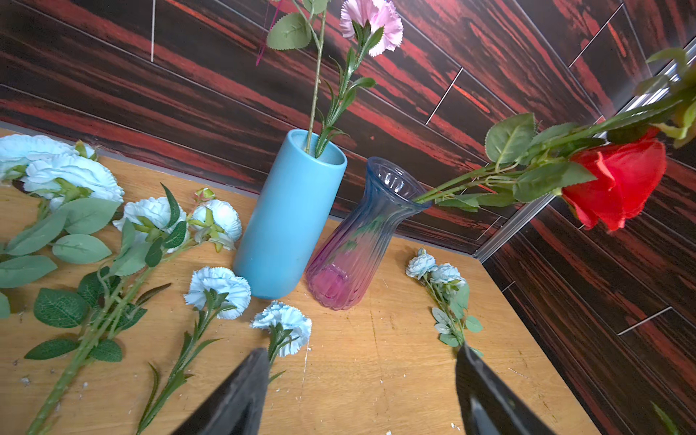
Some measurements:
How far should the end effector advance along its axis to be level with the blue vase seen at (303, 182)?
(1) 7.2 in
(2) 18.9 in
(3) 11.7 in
1
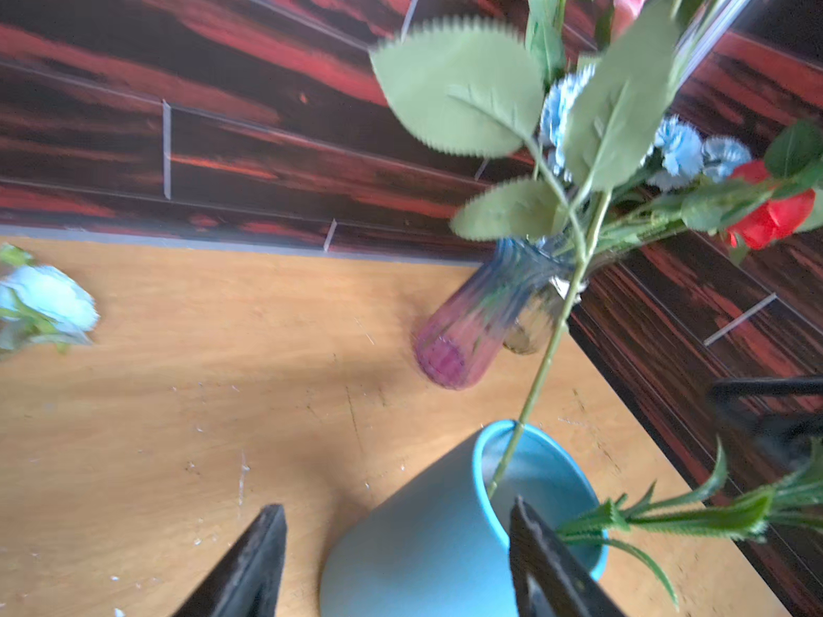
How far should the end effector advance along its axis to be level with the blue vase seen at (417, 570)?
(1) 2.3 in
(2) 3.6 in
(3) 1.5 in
3
